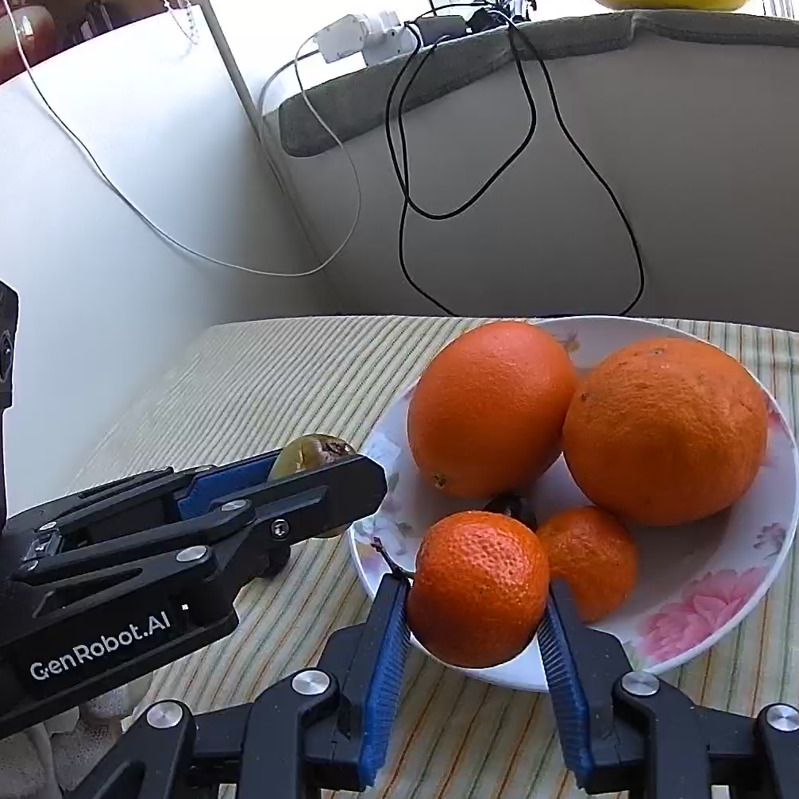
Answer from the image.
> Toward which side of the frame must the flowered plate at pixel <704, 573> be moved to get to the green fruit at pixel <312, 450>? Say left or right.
Left
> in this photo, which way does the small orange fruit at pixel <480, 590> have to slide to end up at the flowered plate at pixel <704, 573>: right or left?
Right
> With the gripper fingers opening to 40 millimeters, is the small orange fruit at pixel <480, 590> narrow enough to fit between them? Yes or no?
Yes
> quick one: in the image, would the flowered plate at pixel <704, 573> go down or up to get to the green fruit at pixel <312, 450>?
Up
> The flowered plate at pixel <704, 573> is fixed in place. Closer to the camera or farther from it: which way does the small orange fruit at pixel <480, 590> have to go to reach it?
Farther
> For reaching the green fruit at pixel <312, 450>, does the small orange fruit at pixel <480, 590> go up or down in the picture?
Up
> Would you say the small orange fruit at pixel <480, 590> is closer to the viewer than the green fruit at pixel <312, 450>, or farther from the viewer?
Closer
